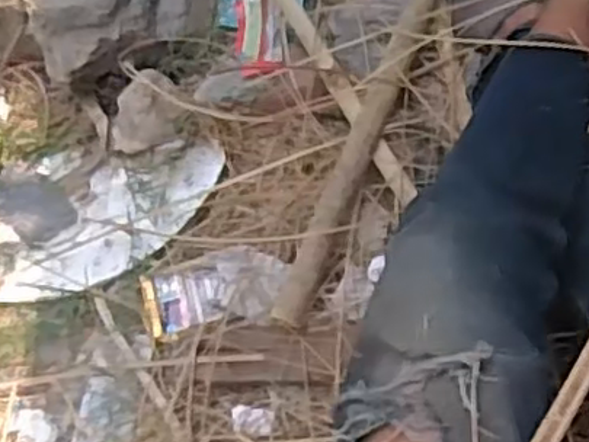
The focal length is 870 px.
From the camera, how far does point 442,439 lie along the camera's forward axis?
0.504 meters

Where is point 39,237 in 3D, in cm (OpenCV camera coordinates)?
(-26.4, 1.4, 98.0)

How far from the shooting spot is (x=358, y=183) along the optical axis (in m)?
0.884

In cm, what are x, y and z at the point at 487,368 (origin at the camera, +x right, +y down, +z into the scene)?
(11.2, 8.5, 50.4)

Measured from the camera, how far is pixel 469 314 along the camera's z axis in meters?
0.523

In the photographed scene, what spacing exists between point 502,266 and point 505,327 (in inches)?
1.89

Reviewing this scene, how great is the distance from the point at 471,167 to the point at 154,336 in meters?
0.419

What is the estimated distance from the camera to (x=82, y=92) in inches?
40.20

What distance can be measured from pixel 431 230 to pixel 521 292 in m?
0.071

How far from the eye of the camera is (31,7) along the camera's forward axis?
94.0 cm

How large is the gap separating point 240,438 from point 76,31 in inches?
17.85

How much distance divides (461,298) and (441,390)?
0.182ft

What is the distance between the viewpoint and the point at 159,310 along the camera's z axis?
0.925 metres

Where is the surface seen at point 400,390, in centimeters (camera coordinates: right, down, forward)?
(6.4, 9.9, 52.4)

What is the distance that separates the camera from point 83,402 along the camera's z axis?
2.970ft

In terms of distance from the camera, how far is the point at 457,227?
0.567 meters

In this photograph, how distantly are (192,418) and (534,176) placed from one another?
398mm

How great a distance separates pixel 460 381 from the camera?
51.0 cm
